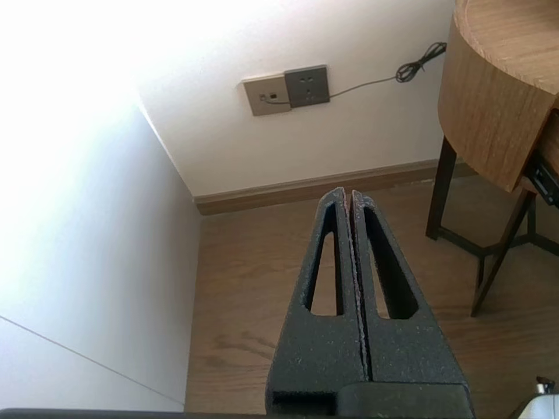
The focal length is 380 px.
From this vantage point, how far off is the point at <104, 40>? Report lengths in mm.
756 millimetres
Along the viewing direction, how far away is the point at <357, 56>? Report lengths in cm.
77.1 centimetres
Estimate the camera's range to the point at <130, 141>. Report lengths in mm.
828 millimetres
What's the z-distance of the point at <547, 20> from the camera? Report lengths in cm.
43.4 centimetres
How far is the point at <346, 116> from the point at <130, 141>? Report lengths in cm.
48.4 centimetres
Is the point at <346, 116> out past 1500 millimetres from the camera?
no
